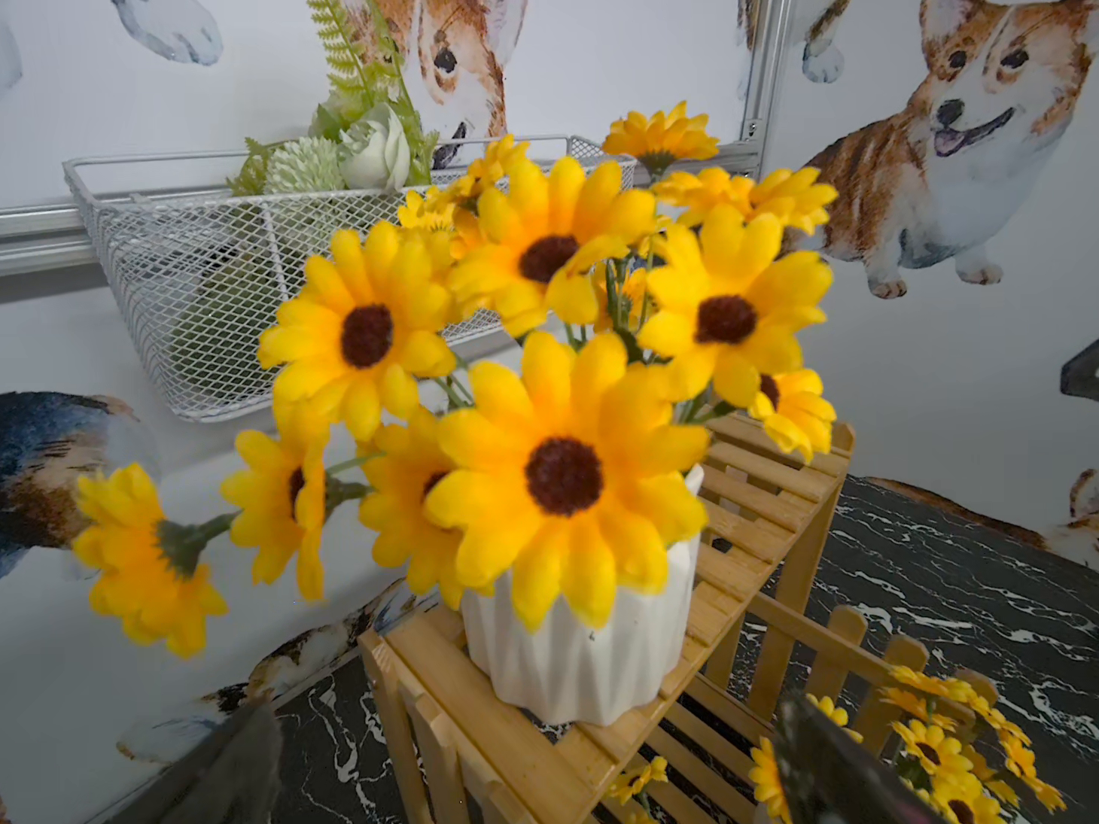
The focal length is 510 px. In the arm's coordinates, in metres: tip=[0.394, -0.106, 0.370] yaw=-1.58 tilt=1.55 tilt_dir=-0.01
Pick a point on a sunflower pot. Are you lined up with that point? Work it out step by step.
Sunflower pot: pixel (573, 672)
Where the gripper would land if lowered vertically: (532, 723)
Offset right in the picture: about 0.013 m
Offset up in the picture: about 0.053 m
Picture right, in the arm's axes = (cos(yaw), sin(yaw)) = (cos(-1.58), sin(-1.58)) = (-0.009, -1.000)
Picture up, in the arm's axes = (-sin(yaw), cos(yaw)) = (1.000, -0.009)
Move = offset right * picture right + offset up * picture up = 0.013 * (-0.009, -1.000) + 0.053 * (1.000, -0.009) = (0.053, -0.013) m
Goal = tip + move = (0.394, -0.106) + (0.053, -0.013) = (0.447, -0.119) m
Length of the move = sqrt(0.053^2 + (-0.013)^2) = 0.055 m
Lined up (within 0.02 m)? 0.055 >= 0.02, so no
